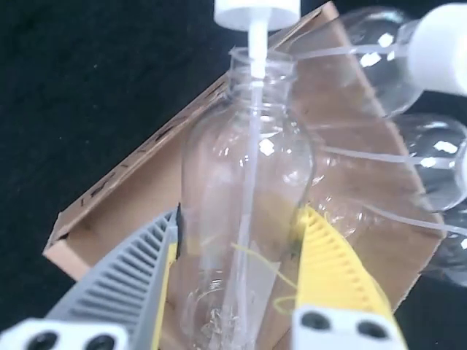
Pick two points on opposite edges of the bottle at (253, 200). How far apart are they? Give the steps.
Real size ≈ 4.0 cm
Edges: (182, 196), (301, 203)
Size in the image = √((301 − 182)² + (203 − 196)²) = 119 px
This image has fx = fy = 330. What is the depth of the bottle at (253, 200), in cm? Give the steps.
Depth = focal length × real size / size in the image = 330 × 4.0 / 119 = 11.1 cm
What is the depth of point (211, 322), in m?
0.118
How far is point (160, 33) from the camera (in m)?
0.174
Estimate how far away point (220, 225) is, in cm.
10.8
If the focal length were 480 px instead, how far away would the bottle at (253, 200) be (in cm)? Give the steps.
Depth = focal length × real size / size in the image = 480 × 4.0 / 119 = 16.1 cm
